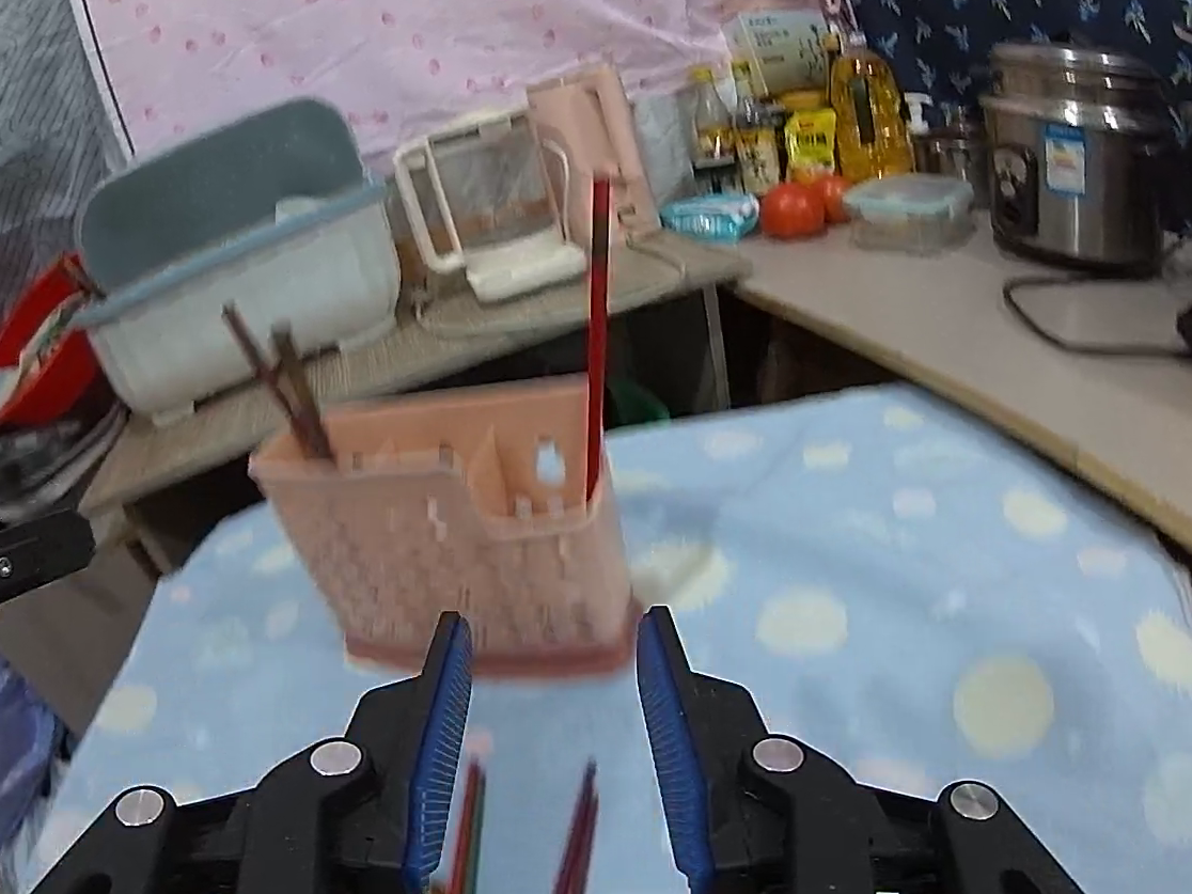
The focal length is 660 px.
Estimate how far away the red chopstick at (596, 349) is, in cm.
30.6
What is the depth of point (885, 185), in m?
0.732
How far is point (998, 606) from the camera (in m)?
0.296
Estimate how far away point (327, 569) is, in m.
0.360
